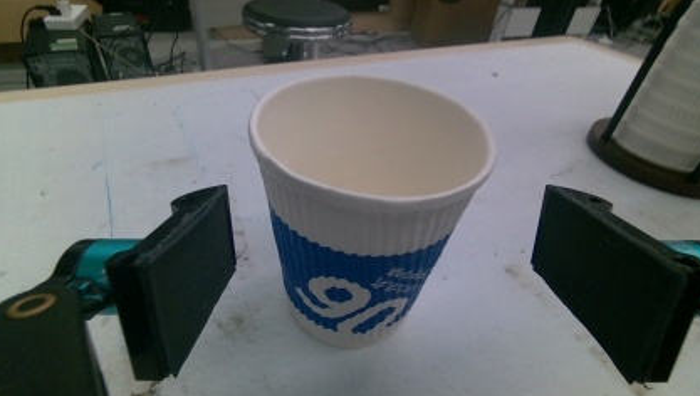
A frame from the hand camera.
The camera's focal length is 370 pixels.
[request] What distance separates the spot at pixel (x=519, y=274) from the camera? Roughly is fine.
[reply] Around 20 centimetres.
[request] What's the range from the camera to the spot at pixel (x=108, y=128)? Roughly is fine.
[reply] Around 28 centimetres.
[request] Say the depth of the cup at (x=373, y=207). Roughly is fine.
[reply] Around 9 centimetres.
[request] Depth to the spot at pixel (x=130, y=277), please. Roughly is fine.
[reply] Around 6 centimetres.
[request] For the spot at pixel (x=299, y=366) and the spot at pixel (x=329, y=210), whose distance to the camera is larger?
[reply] The spot at pixel (x=299, y=366).
